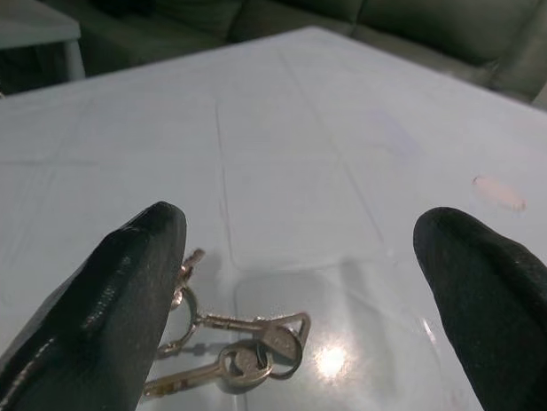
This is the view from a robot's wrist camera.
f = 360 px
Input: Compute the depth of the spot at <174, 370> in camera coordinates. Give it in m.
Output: About 0.158 metres
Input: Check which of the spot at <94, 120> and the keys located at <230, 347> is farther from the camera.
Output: The spot at <94, 120>
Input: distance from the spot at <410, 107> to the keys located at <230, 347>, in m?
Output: About 0.427 metres
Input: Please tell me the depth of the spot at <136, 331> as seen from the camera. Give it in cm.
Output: About 6.8 centimetres
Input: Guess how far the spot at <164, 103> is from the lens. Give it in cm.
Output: About 34.0 centimetres
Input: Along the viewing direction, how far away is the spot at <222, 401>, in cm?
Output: About 15.3 centimetres
